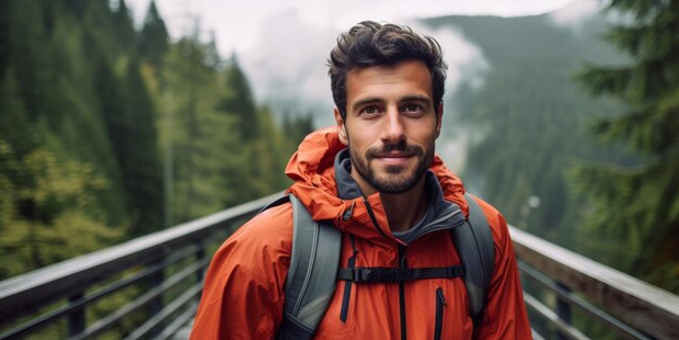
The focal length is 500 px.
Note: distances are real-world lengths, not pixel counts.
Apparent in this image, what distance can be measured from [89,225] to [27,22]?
13945mm

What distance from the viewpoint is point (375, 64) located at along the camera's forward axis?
1810mm

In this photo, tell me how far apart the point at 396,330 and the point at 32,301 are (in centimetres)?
169

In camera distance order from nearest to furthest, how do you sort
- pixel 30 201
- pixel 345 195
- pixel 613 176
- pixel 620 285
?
pixel 345 195, pixel 620 285, pixel 613 176, pixel 30 201

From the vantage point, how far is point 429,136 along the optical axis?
1850 millimetres

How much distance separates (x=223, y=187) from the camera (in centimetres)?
3106

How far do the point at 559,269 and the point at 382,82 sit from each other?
6.06 ft

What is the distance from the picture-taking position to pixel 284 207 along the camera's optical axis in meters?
1.75

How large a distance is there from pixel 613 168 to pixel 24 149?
14803mm

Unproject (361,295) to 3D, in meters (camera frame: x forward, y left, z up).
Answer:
(1.66, -0.07, -0.41)

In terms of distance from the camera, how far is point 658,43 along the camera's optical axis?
6.40 m

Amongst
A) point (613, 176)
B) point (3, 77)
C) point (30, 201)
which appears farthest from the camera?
point (3, 77)

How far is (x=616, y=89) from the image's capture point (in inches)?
291

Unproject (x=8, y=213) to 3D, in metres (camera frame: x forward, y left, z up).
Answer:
(10.23, 6.72, -0.88)

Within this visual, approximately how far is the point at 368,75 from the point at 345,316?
0.84 m

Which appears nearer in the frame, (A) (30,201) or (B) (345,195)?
(B) (345,195)

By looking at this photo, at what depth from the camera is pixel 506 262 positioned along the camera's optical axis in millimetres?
1912

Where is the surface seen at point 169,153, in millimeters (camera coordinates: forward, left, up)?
(27204, 9185, 915)

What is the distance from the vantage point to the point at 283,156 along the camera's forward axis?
46.4 metres

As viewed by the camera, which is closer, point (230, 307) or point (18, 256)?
point (230, 307)

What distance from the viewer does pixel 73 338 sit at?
274 centimetres

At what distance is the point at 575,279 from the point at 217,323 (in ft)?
6.65

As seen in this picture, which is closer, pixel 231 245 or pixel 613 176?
pixel 231 245
